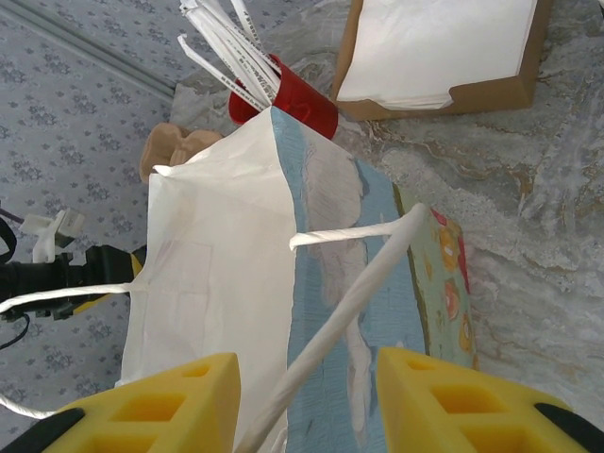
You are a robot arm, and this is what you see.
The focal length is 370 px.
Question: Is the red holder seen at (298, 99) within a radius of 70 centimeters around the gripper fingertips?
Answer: yes

